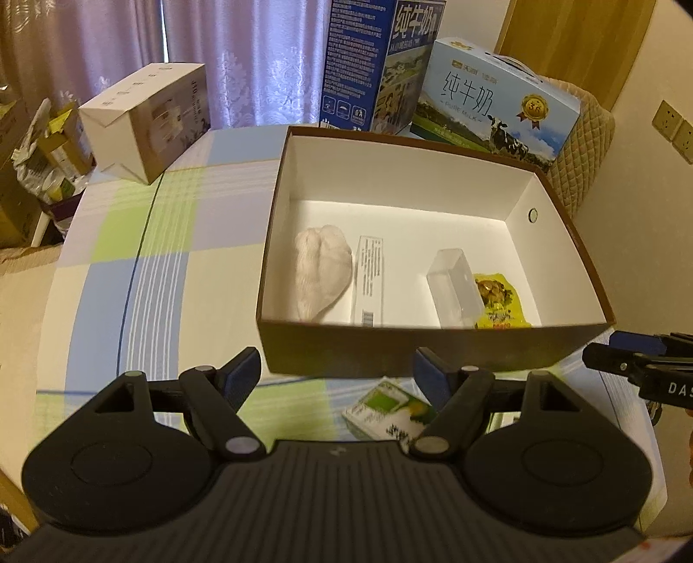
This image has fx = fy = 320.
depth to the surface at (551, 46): 46 centimetres
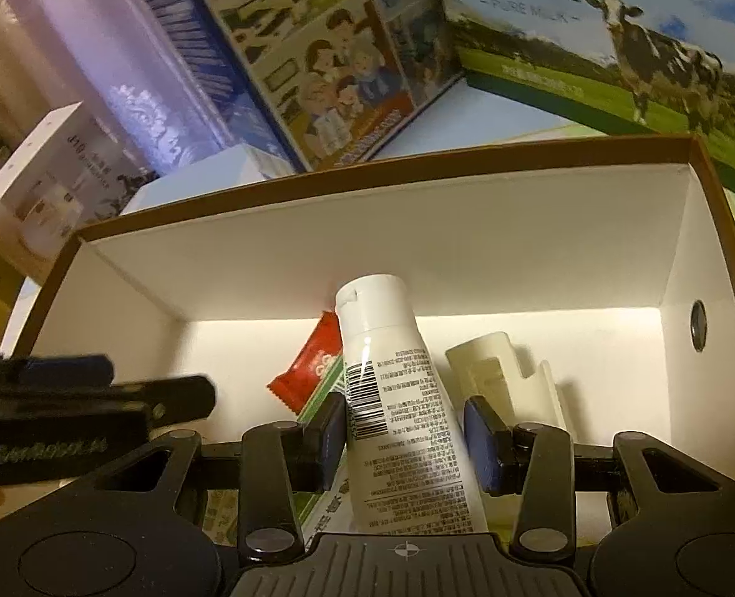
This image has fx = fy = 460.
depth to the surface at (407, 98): 36 centimetres
